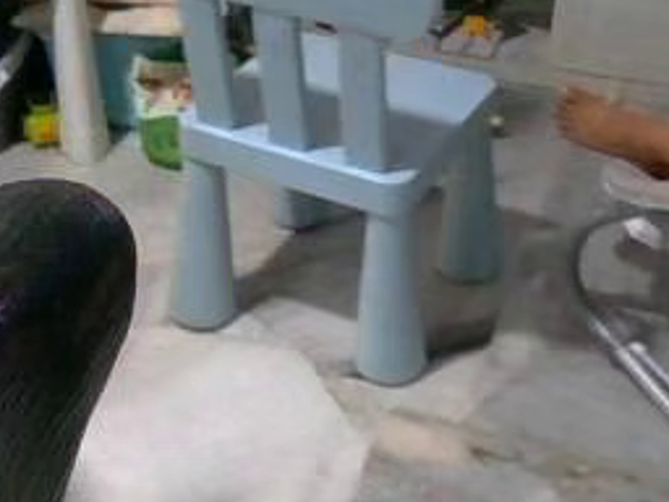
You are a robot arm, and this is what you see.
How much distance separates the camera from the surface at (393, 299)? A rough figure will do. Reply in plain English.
The surface at (393, 299) is at a depth of 1.13 m.

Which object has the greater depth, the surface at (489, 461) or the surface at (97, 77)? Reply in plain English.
Between the surface at (489, 461) and the surface at (97, 77), the more distant from the lens is the surface at (97, 77).

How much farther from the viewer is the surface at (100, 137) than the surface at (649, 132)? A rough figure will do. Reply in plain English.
The depth gap between the surface at (649, 132) and the farther surface at (100, 137) is 0.45 m.

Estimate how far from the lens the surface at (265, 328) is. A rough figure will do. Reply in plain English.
In this image, the depth of the surface at (265, 328) is roughly 1.27 m.

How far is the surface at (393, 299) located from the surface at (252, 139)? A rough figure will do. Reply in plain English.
The distance separating the surface at (393, 299) and the surface at (252, 139) is roughly 0.22 m.

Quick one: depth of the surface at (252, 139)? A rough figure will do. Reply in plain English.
The range from the camera to the surface at (252, 139) is 1.09 m.

